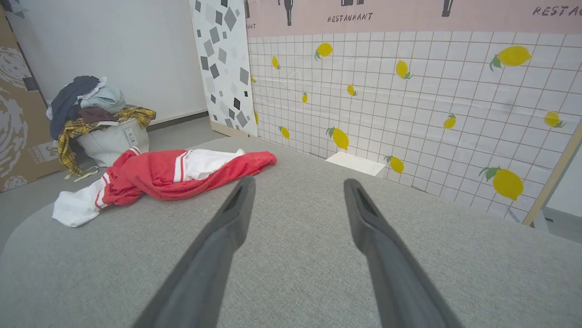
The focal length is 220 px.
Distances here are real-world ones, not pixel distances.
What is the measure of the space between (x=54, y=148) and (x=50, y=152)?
0.034 metres

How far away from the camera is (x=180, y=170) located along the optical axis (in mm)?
377

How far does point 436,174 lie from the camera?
31.33 inches

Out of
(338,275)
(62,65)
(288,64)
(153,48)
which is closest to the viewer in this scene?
(338,275)

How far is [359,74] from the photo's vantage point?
842 mm

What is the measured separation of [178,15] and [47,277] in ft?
6.445

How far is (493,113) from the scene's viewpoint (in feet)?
2.067

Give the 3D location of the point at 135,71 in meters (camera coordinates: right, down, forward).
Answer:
(-1.131, -0.664, 1.587)

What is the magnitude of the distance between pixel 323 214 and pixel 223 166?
191mm

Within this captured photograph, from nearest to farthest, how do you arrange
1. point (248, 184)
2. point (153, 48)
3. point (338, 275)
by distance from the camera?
point (248, 184) < point (338, 275) < point (153, 48)

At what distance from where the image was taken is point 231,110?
1467mm

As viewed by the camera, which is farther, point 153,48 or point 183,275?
point 153,48

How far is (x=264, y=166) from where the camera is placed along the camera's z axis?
443mm

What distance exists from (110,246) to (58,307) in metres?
0.078

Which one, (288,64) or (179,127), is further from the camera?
(179,127)

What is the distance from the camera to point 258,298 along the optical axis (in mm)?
216

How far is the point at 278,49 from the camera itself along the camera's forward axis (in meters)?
1.041

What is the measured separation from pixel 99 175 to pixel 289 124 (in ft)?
3.634

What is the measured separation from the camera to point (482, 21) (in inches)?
22.51

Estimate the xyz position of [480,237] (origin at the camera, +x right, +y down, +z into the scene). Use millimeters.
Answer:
(239, 94, 273)

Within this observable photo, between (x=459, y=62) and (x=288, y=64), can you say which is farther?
(x=288, y=64)

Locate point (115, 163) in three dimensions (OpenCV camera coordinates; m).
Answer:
(-0.340, 0.001, 0.425)

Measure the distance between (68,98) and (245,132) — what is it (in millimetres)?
935
